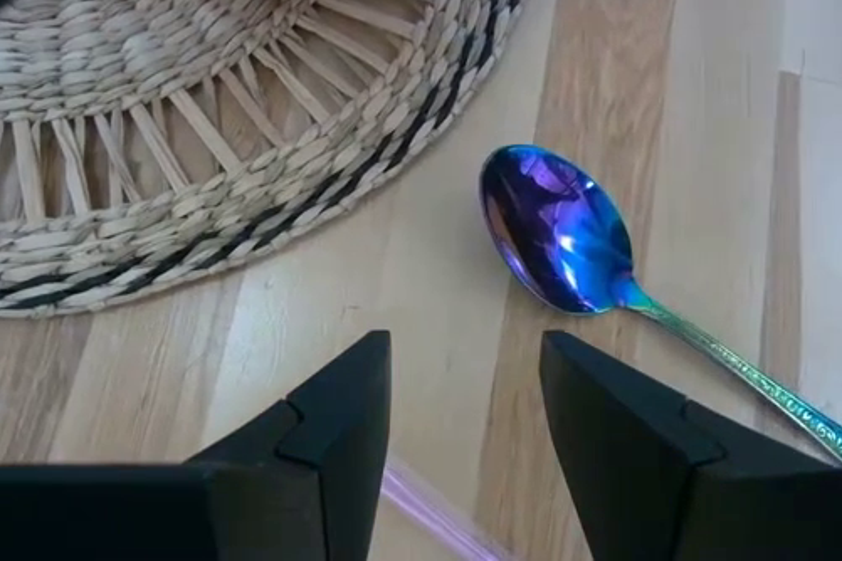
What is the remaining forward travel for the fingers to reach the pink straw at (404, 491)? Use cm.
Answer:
Roughly 3.6 centimeters
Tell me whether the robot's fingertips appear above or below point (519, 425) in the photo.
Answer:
Above
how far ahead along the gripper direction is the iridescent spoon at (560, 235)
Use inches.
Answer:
Roughly 2.4 inches
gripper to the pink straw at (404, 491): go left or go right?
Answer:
Left
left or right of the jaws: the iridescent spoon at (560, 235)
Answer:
Right
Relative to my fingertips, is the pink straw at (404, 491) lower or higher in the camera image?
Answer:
Lower
